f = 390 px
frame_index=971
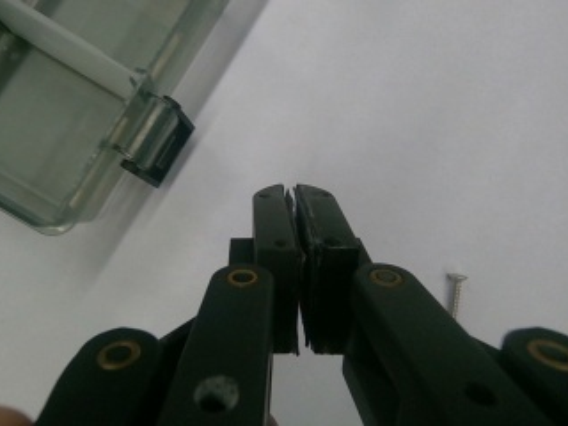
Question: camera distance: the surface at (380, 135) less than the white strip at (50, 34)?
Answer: No.

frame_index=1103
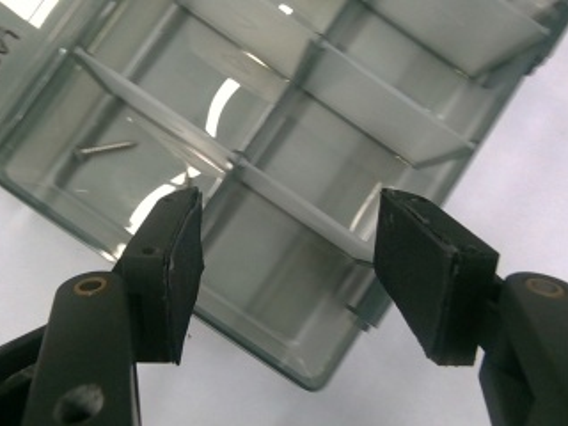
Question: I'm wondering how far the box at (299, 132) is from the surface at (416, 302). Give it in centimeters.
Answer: Somewhere around 10.0 centimetres.

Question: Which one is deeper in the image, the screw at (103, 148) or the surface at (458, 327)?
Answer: The screw at (103, 148) is farther.

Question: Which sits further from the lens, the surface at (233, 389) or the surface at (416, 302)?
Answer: My answer is the surface at (233, 389).

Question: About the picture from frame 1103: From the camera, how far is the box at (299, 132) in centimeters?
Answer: 17.0 centimetres, roughly.

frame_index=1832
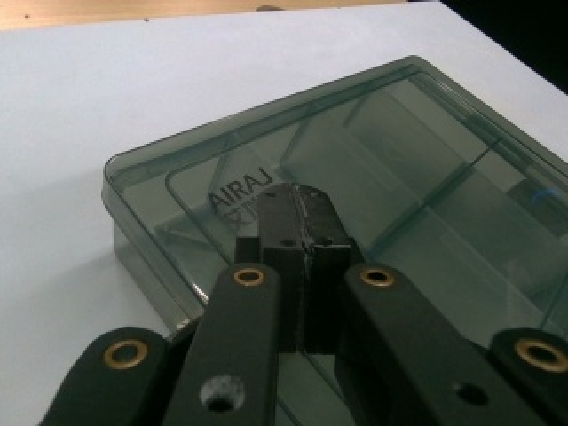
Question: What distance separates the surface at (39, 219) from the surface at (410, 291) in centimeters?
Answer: ~13.2 centimetres

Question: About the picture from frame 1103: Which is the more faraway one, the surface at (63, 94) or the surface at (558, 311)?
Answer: the surface at (63, 94)

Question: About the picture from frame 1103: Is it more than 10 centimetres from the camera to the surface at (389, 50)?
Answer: Yes.

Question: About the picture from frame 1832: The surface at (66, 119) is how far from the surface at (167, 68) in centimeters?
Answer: I get 7.2 centimetres.

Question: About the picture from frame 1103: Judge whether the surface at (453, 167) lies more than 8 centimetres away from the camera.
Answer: Yes.

